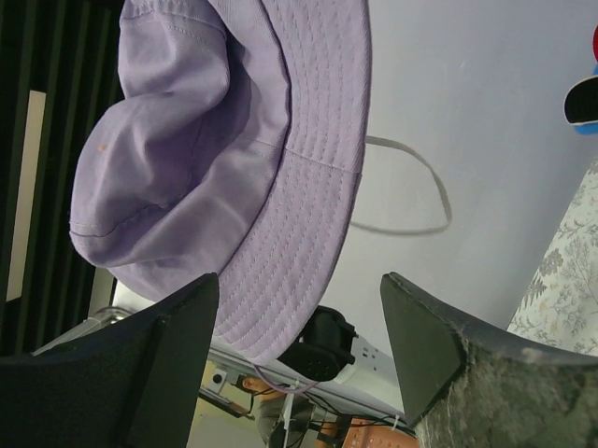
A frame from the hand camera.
the lavender hat at (x=215, y=204) left-right relation to gripper: left
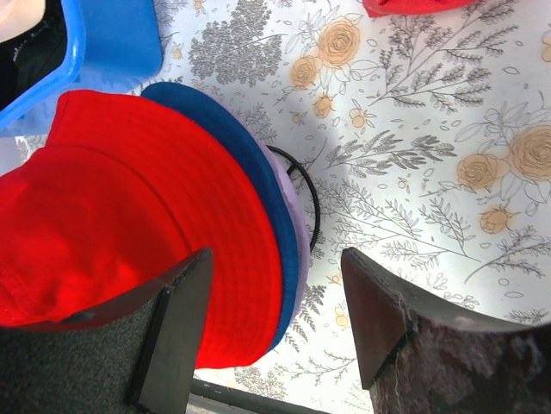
the red hat at (x=129, y=189) left-right relation to gripper: left
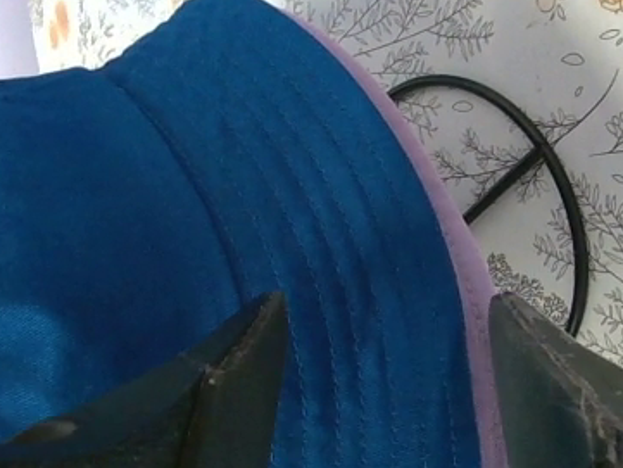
the navy hat at (x=49, y=234) left-right relation to gripper: left
